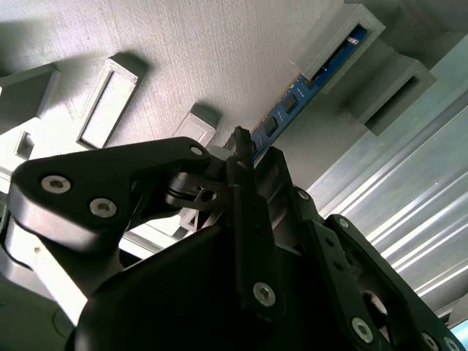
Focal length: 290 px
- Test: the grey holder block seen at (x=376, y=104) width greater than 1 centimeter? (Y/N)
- Y
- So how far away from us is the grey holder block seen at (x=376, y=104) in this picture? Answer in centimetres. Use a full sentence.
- The grey holder block seen at (x=376, y=104) sits 14 centimeters from the camera.
